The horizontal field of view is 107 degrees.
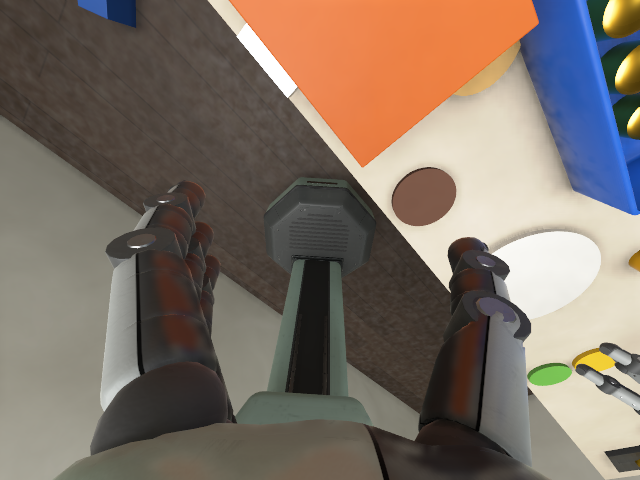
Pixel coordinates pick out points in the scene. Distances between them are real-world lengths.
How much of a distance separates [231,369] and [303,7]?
143.4 cm

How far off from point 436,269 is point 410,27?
0.436m

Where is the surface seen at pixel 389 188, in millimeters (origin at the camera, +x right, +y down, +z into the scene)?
(125, -93, 429)

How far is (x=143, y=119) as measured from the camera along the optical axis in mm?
1083

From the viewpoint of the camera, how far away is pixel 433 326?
176.7 centimetres

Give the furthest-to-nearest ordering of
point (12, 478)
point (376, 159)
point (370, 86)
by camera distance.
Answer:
point (12, 478)
point (376, 159)
point (370, 86)

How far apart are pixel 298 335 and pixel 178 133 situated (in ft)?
3.459

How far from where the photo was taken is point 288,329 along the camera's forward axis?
31.63 inches

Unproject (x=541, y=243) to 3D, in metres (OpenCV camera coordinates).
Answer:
(0.428, 0.007, 0.460)

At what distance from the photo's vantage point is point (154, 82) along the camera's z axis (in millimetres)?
1004

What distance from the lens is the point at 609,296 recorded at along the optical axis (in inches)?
21.53

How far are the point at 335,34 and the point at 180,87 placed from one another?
1.090 metres

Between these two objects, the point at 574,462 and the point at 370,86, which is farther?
the point at 574,462

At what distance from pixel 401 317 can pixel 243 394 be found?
113.1 cm

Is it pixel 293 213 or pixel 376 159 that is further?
pixel 293 213

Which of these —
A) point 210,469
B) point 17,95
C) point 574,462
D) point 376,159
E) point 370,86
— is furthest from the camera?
point 574,462

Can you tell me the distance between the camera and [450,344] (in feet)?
0.249

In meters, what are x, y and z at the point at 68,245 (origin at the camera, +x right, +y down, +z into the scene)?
(-1.070, 0.023, 1.012)

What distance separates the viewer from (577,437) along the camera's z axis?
37.42 inches

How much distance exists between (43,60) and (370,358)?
256.1 centimetres

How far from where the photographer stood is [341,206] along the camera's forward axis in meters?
1.003

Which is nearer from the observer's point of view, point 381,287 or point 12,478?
point 12,478

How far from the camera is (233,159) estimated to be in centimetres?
116.4
